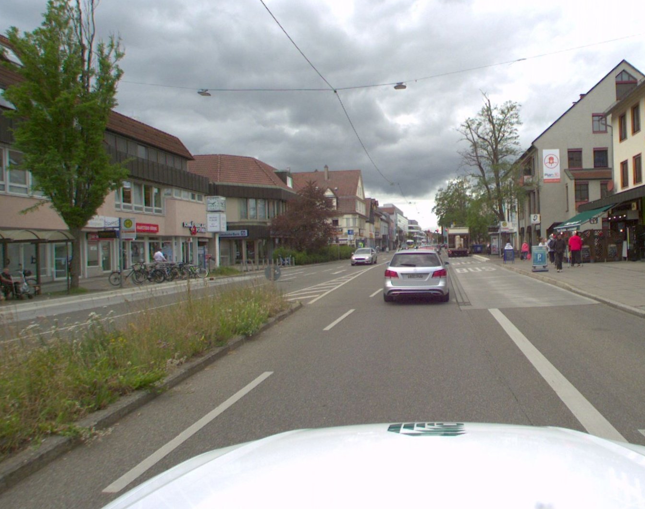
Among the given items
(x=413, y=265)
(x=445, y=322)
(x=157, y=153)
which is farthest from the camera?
(x=157, y=153)

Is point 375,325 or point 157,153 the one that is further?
point 157,153

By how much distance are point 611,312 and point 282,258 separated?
124 feet

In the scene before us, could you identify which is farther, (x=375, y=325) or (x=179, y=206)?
(x=179, y=206)

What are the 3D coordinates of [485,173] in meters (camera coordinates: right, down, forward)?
(14.97, -7.34, 40.48)

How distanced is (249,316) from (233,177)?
4360 cm

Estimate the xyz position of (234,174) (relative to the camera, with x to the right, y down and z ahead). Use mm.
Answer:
(-8613, -8371, 51687)

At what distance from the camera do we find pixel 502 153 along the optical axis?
42.0 metres

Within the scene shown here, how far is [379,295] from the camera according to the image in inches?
579

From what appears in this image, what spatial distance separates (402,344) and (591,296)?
693cm

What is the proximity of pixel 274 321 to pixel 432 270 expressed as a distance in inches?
167

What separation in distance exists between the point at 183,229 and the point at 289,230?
932 cm

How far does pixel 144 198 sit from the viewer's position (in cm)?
4029

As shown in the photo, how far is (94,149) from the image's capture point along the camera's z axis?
2201 cm

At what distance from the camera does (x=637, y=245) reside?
844 inches

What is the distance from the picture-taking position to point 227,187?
1958 inches

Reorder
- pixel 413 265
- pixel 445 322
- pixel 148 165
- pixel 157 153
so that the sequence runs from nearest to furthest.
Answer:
pixel 445 322, pixel 413 265, pixel 148 165, pixel 157 153

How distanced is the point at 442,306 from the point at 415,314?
93 cm

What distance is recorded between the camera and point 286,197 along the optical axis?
178 ft

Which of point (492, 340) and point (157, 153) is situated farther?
point (157, 153)

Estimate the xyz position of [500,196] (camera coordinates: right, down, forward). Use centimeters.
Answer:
(1650, -527, 4056)

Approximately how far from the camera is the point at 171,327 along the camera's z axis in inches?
278

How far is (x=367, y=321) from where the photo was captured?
966 centimetres
